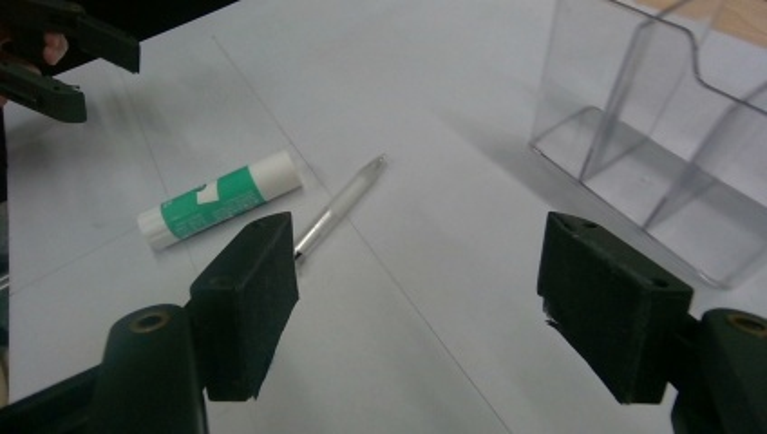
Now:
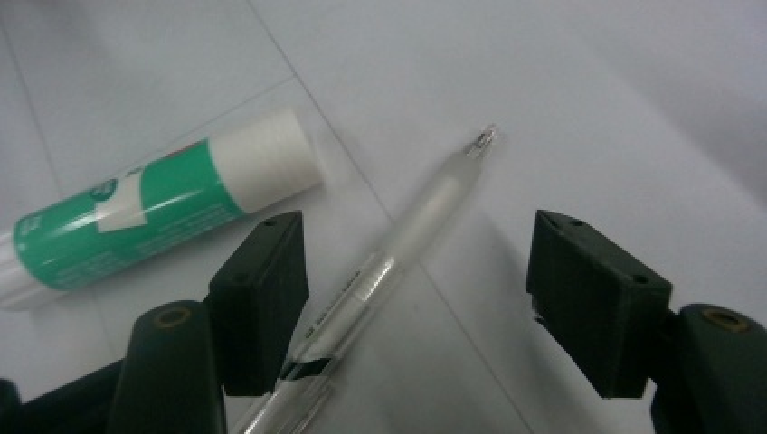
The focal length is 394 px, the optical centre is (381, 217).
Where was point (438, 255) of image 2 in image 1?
[356, 213]
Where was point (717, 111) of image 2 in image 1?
[495, 139]
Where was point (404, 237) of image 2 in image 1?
[339, 206]
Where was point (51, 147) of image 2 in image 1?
[167, 186]
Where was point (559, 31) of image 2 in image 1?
[422, 112]
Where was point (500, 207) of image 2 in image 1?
[387, 190]
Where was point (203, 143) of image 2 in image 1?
[245, 166]
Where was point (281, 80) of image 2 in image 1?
[283, 147]
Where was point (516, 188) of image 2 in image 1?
[396, 181]
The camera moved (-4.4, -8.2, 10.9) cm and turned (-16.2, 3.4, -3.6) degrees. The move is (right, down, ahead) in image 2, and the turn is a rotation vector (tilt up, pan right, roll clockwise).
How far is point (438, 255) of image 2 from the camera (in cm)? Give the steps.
Same point in image 1: (356, 213)
Lens distortion: small
Corrected for the turn = (356, 213) rotated by (16.2, -3.4, 3.6) degrees = (335, 95)
Parallax in y = 95 - 255 = -160 px
Pixels from centre = 95 - 217 = -122 px
Depth = (focal length * move down - pixels from centre * move ahead) / parallax = (394 * (-8.2) - (-122) * 10.9) / (-160) = (-3230.8 - (-1329.8)) / (-160) = -1901 / (-160) = 11.9 cm
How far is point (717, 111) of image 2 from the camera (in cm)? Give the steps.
Same point in image 1: (495, 139)
Lens distortion: small
Corrected for the turn = (495, 139) rotated by (16.2, -3.4, 3.6) degrees = (489, 23)
Parallax in x = 489 - 717 = -228 px
Pixels from centre = 489 - 381 = 108 px
Depth = (focal length * move right - pixels from centre * move ahead) / parallax = (394 * (-4.4) - 108 * 10.9) / (-228) = (-1733.6 - 1177.2) / (-228) = -2910.8 / (-228) = 12.8 cm
